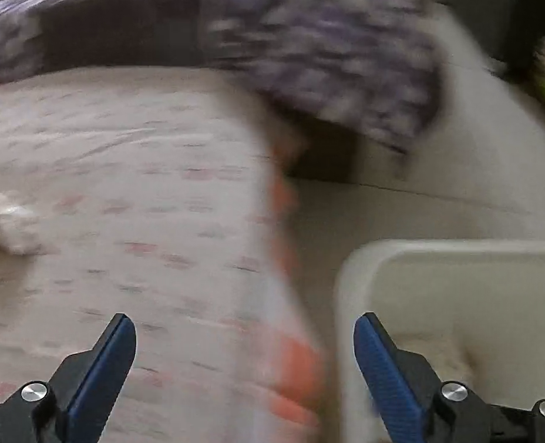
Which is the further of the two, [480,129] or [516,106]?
[516,106]

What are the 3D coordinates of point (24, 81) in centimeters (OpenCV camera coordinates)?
(-31.9, -18.7, 36.7)

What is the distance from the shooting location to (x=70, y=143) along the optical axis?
0.924ft

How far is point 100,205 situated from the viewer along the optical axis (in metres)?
0.244

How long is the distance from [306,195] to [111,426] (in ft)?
1.641

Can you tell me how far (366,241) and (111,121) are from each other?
1.346 ft

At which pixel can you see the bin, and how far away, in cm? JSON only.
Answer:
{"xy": [470, 255], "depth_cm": 23.5}

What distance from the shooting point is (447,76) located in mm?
440

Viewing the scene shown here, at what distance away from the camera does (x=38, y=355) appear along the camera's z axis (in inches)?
6.94

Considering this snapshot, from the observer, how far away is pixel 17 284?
20.4cm

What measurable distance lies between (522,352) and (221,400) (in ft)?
1.013

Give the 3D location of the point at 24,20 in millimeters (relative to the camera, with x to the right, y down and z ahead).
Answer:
(-354, -299, 377)

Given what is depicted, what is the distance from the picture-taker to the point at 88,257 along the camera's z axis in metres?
0.219

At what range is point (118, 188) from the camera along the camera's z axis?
0.253m

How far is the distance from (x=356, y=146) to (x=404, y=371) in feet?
1.671

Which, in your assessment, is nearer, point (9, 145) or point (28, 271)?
point (28, 271)

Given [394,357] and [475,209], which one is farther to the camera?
[475,209]

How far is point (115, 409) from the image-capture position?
162 mm
